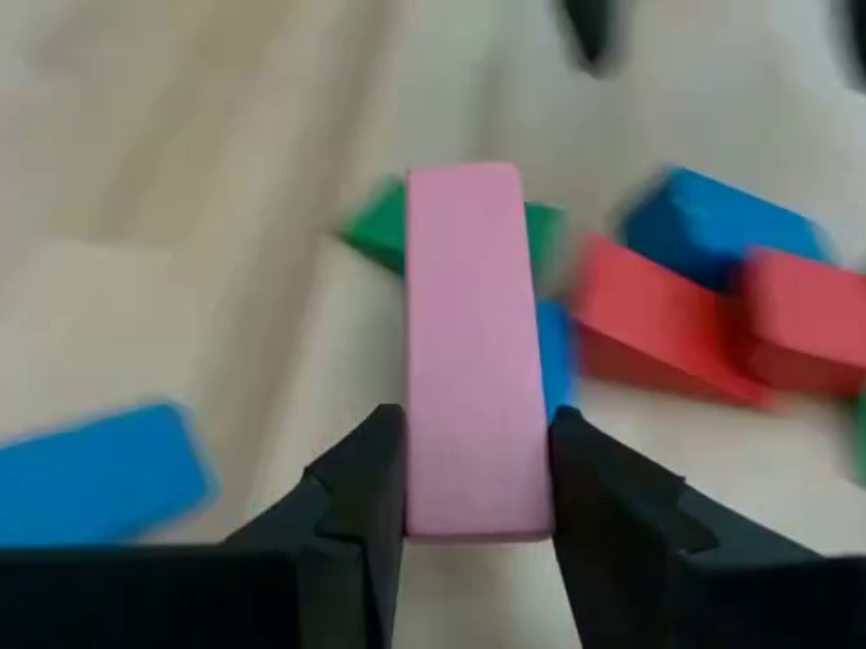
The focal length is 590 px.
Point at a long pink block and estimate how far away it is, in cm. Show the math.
Pixel: (475, 444)
Opposite edges: (408, 352), (538, 352)
Size in the image = 538 - 408 = 130 px
True size ~ 2.3 cm
Distance from the camera = focal length * true size / size in the image = 590 * 2.3 / 130 = 10.4 cm
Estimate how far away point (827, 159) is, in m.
0.20
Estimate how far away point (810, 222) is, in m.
0.18
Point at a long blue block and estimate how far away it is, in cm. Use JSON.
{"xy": [697, 224], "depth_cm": 16.0}
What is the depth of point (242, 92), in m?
0.22
